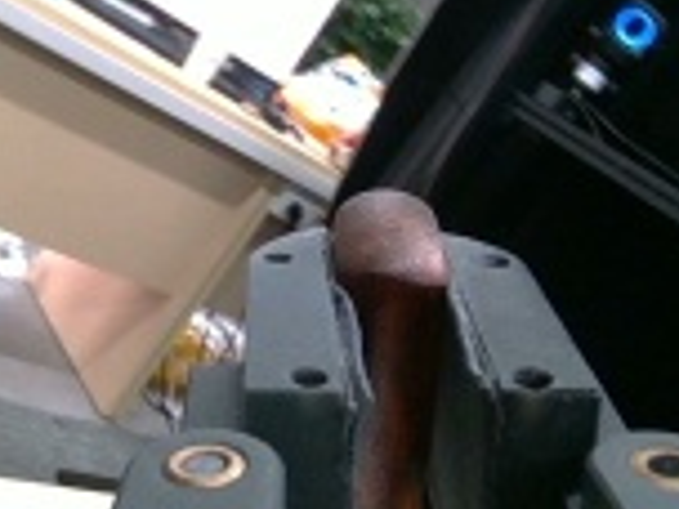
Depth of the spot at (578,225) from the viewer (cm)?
around 153.4 cm
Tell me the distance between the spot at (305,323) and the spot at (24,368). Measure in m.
around 2.152 m
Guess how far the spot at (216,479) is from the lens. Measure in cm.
around 6.8 cm
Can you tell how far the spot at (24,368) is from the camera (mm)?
around 2109 mm
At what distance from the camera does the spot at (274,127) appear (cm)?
around 210.7 cm
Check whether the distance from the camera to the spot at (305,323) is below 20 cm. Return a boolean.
true
